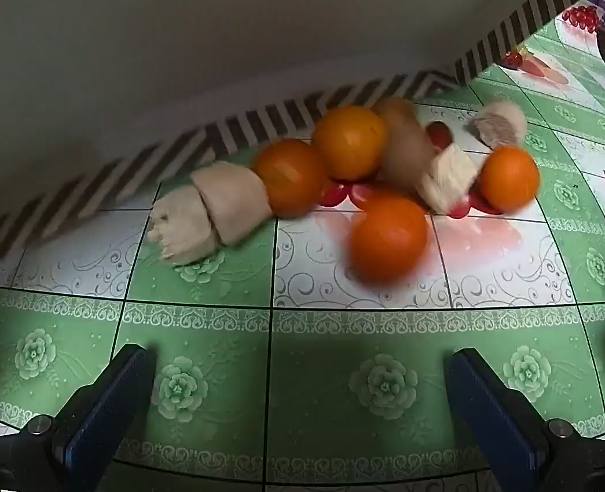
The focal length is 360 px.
The camera's distance to pixel (330, 462) comes out to 9.3 cm.
Measured point to point, pixel (354, 392) and pixel (432, 314) are 4.2 cm apart.
The straight-line distance between pixel (223, 166) and pixel (562, 389) is 15.8 cm.
The range from the camera to pixel (223, 166) is 13.0 cm.
The direct distance between pixel (343, 110) and pixel (330, 462) works out to 13.1 cm.
Of pixel (338, 406) and pixel (343, 110), the one sitting further away is pixel (343, 110).
